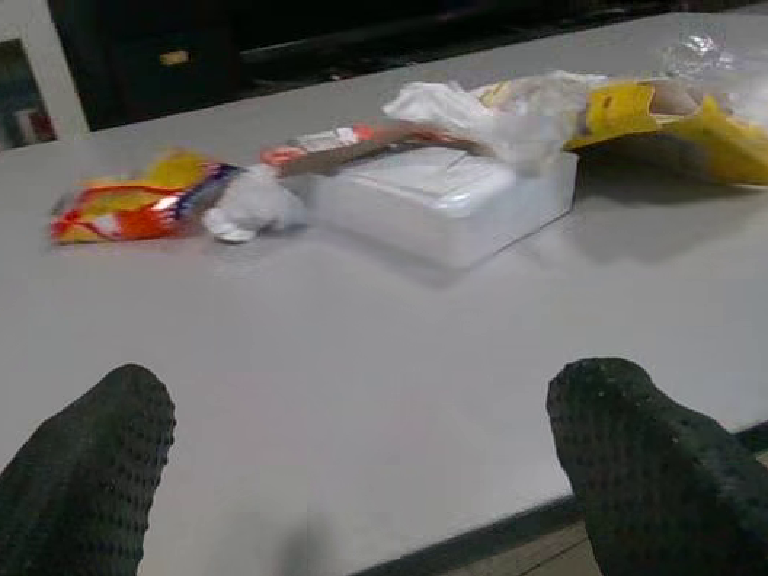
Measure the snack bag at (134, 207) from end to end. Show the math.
Real size ≈ 14.0 cm
Edge pixels: (51, 239), (236, 169)
Size in pixels = √((236 - 51)² + (239 - 169)²) = 198 px
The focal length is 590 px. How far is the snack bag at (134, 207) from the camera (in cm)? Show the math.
Depth = focal length × real size / size in pixels = 590 × 14.0 / 198 = 41.7 cm
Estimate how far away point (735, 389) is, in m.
0.22
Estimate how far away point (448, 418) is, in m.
0.23
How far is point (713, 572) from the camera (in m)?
0.06
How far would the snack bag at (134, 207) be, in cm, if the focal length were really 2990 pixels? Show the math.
Depth = focal length × real size / size in pixels = 2990 × 14.0 / 198 = 211.4 cm
